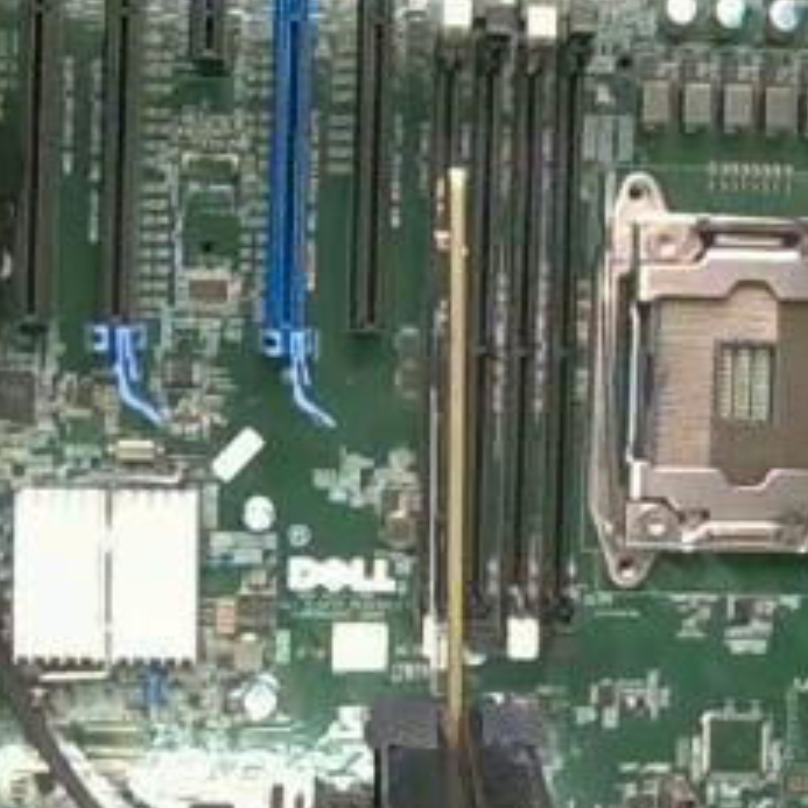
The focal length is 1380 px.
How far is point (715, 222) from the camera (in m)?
0.343
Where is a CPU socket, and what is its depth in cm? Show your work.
Position in the image: (743, 334)
Opposite edges: (739, 218), (739, 550)
Size in pixels = 550 − 218 = 332 px
Actual size ≈ 8.3 cm
Distance = focal length × actual size / size in pixels = 1380 × 8.3 / 332 = 34.5 cm
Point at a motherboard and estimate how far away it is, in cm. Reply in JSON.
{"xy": [634, 71], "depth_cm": 34.5}
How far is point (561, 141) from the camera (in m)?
0.341
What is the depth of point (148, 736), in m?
0.341
